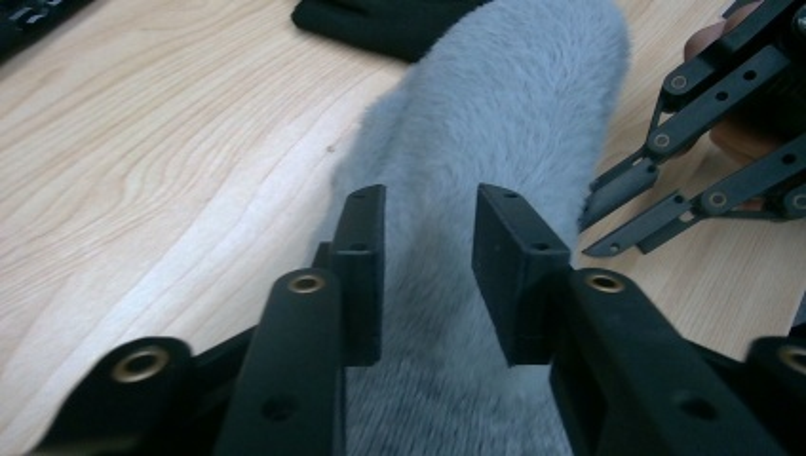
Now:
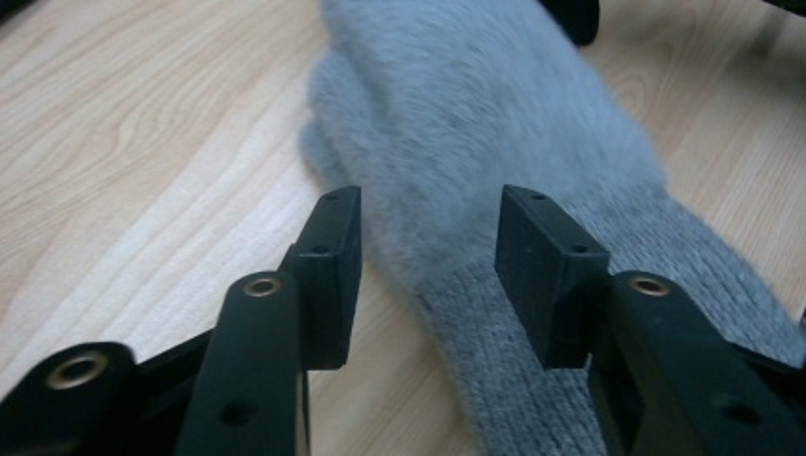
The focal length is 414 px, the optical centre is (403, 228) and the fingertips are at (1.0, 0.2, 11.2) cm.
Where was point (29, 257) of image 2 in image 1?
[27, 315]
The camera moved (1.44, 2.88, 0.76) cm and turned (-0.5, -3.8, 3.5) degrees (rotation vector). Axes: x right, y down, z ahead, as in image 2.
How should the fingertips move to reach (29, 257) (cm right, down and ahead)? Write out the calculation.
Match in image 1: (27, 315)
Lens distortion: small
Without the rotation = (27, 315) rotated by (0.5, 3.8, -3.5) degrees = (80, 327)
Parallax in y = 327 - 257 = 70 px
Pixels from centre = 327 - 228 = 99 px
Depth = (focal length × move down - pixels from centre × move ahead) / parallax = (414 × 2.88 - 99 × 0.76) / 70 = (1192.32 - 75.24) / 70 = 1117.08 / 70 = 16.0 cm
Right of the camera = (x - centre x) × depth / focal length = (29 - 403) × 16.0 / 414 = -14.5 cm
Down from the camera = (y - centre y) × depth / focal length = (257 - 228) × 16.0 / 414 = 1.1 cm
From the fingertips = (right, down, depth) - fingertips = (-14.5, 1.1, 16.0) - (1.0, 0.2, 11.2) = (-15.5, 0.9, 4.8) cm
Between the fingers? no
